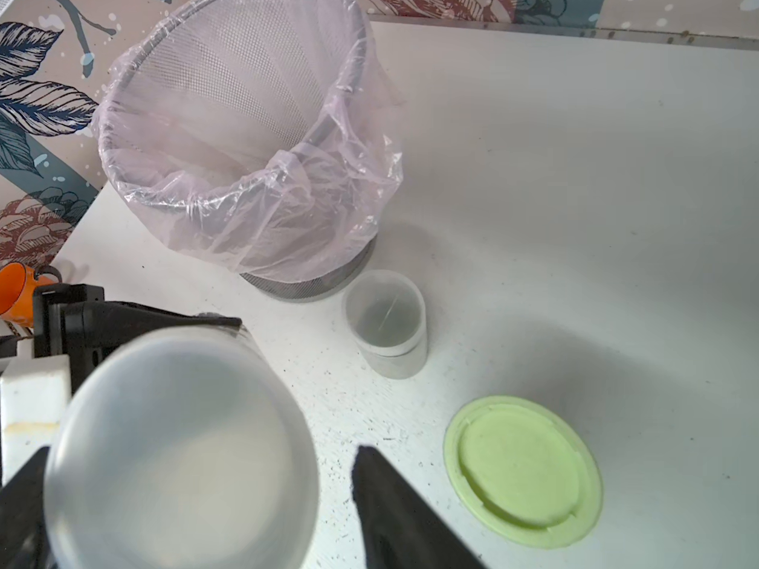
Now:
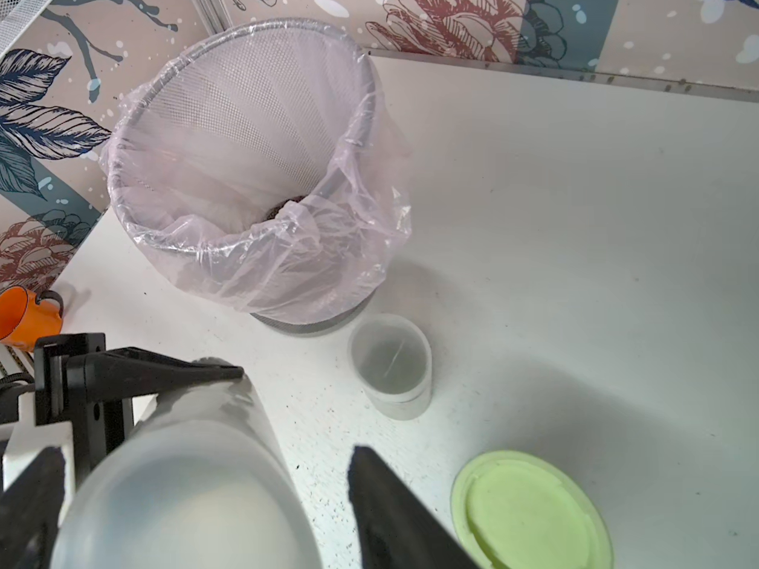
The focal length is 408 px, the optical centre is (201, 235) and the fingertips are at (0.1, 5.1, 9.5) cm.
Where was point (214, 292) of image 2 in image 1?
[205, 248]
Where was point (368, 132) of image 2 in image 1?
[358, 77]
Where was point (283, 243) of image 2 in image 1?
[273, 193]
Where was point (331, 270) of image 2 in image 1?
[324, 226]
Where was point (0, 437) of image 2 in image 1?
out of view
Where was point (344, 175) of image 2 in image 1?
[334, 122]
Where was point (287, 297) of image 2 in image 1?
[280, 255]
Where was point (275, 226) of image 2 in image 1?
[265, 175]
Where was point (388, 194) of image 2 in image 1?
[379, 142]
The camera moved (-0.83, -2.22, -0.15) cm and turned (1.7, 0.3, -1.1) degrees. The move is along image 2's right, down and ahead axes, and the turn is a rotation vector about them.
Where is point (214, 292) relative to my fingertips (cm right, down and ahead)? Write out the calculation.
Same point in image 1: (205, 248)
Lens distortion: small, but non-square pixels can throw off triangulation
Depth ≈ 31.1 cm
Right of the camera ≈ 0.9 cm
Down from the camera ≈ 4.1 cm
Offset = (right, down, depth) - fingertips = (0.9, 4.1, 31.1) - (0.1, 5.1, 9.5) = (0.8, -1.0, 21.6) cm
Would closing now pinch that exact spot? no
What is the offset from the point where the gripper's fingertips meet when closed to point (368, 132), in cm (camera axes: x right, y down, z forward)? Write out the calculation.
Same point in image 1: (358, 77)
Lens distortion: small, but non-square pixels can throw off triangulation
Depth ≈ 27.7 cm
Right of the camera ≈ 11.3 cm
Down from the camera ≈ -6.5 cm
Offset = (right, down, depth) - fingertips = (11.3, -6.5, 27.7) - (0.1, 5.1, 9.5) = (11.2, -11.6, 18.2) cm
Would closing now pinch that exact spot? no
